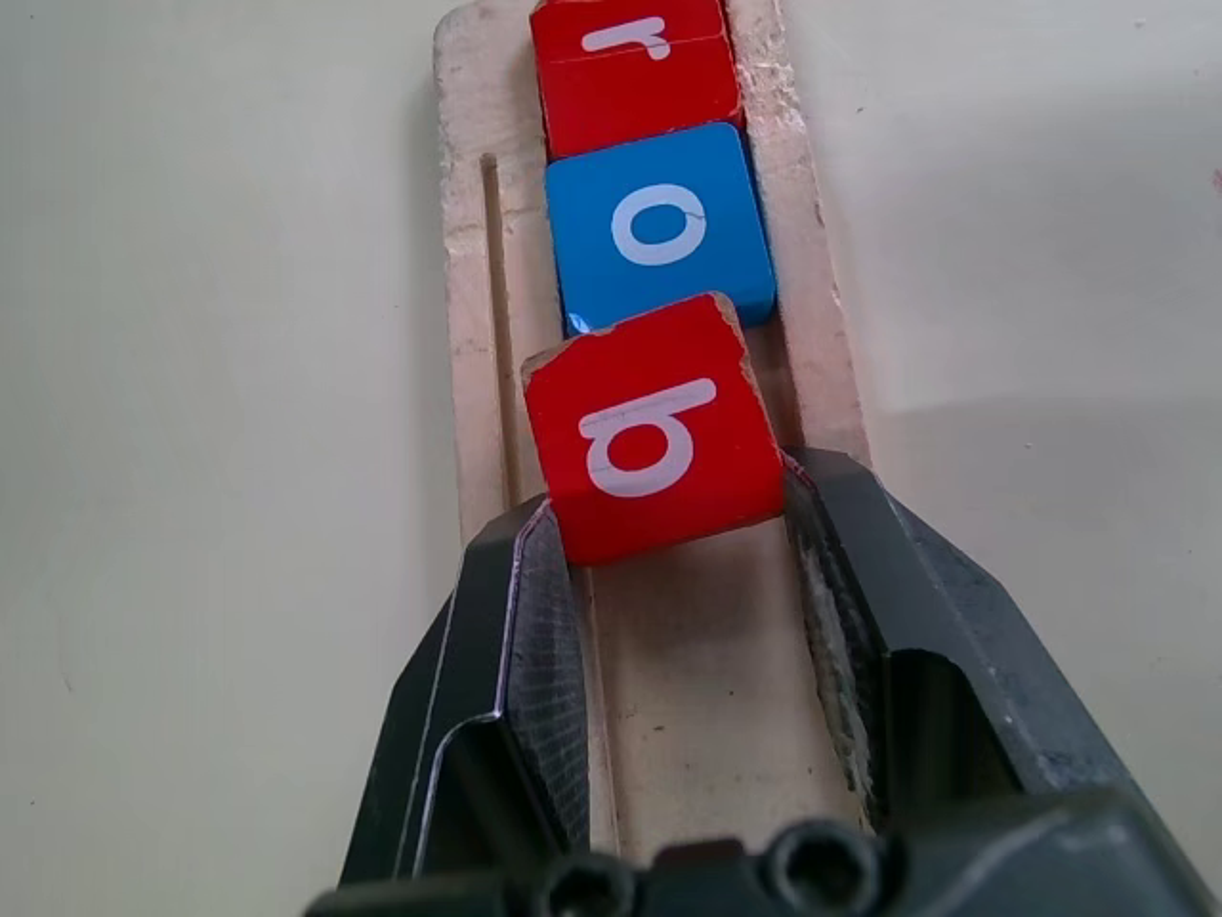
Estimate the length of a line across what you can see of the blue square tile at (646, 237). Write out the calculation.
Actual size ~ 3.0 cm
Edges: (557, 252), (759, 220)
Size in pixels = sqrt((759 - 557)**2 + (252 - 220)**2) = 205 px
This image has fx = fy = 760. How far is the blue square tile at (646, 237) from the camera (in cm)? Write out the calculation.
Depth = focal length * actual size / size in pixels = 760 * 3.0 / 205 = 11.1 cm
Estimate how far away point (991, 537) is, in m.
0.104
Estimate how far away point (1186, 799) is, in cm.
9.4
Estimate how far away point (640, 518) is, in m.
0.091
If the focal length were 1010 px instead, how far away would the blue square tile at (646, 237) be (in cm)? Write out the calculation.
Depth = focal length * actual size / size in pixels = 1010 * 3.0 / 205 = 14.8 cm
